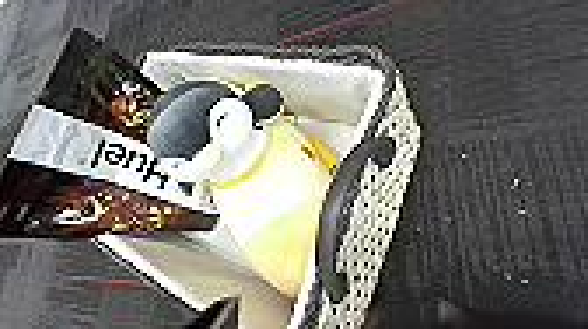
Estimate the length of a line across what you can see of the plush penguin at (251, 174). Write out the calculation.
True size ≈ 12.7 cm
Edge pixels: (219, 203), (300, 130)
Size in pixels = √((300 - 219)² + (203 - 130)²) = 109 px
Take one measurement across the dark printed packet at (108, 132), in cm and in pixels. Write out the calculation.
True size ≈ 22.4 cm
Edge pixels: (108, 47), (108, 229)
Size in pixels = 229 - 47 = 182 px
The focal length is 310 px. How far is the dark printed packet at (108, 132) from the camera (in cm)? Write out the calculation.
Depth = focal length × true size / size in pixels = 310 × 22.4 / 182 = 38.2 cm
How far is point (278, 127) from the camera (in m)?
0.353
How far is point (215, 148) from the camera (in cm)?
27.0
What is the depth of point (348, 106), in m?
0.365
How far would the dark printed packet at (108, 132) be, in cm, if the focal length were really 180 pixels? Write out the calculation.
Depth = focal length × true size / size in pixels = 180 × 22.4 / 182 = 22.2 cm
